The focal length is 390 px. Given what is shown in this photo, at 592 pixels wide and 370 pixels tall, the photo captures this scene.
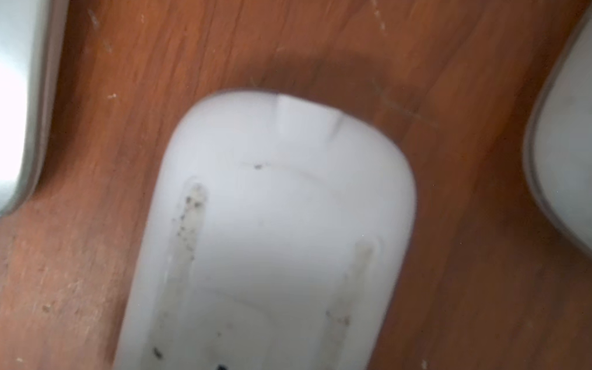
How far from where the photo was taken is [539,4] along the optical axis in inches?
4.10

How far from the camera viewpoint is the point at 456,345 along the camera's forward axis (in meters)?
0.113

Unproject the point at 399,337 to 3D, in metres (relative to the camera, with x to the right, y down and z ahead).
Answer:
(0.026, 0.037, 0.111)

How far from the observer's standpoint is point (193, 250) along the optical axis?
0.246 ft

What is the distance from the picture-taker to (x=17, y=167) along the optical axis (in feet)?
0.274

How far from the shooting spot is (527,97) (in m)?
0.107

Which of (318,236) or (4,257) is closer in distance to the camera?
(318,236)

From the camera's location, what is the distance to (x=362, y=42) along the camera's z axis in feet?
0.331

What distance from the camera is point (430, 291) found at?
0.111m

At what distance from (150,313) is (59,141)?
53mm

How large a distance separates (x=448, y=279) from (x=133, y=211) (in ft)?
0.275

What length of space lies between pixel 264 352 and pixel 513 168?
7.4 centimetres

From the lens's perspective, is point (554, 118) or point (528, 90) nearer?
point (554, 118)

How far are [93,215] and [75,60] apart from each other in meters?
0.039

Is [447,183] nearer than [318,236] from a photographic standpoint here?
No

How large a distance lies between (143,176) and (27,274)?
4.4 cm

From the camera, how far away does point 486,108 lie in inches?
4.17

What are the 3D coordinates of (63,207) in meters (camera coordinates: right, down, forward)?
(-0.064, 0.006, 0.098)

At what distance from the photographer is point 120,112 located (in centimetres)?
9.7

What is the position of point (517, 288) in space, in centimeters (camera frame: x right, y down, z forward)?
(5.4, 2.4, 11.3)

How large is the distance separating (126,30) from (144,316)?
0.066 m
